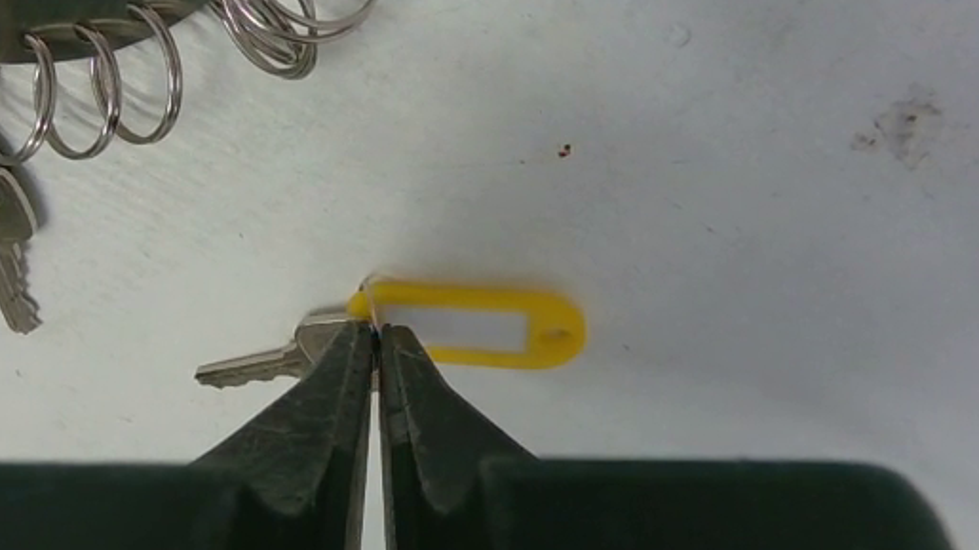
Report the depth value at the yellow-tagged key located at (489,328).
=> 15.3 centimetres
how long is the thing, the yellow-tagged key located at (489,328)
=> 4.7 centimetres
